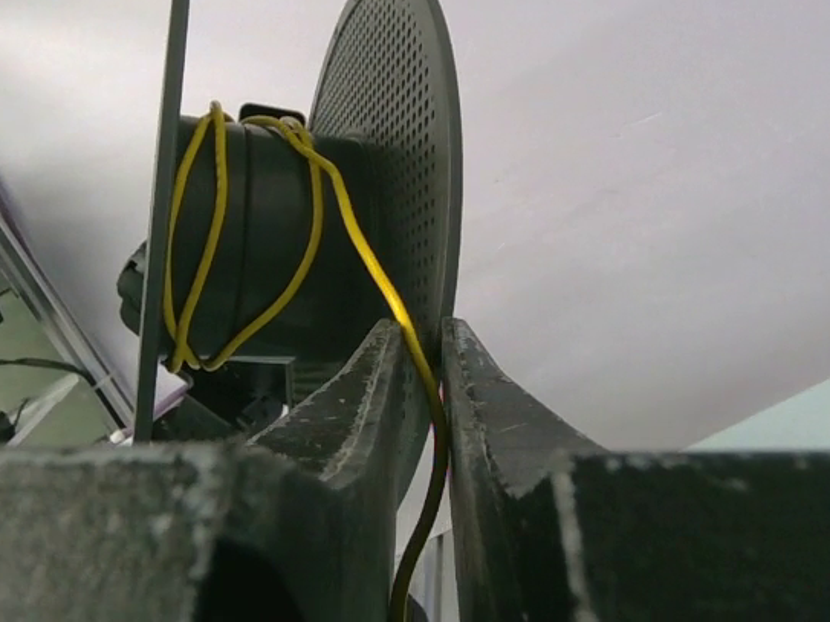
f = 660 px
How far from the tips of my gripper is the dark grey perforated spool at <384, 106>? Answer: Roughly 82 millimetres
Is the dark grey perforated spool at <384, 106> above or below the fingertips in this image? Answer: Above
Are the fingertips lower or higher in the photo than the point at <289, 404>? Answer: Higher
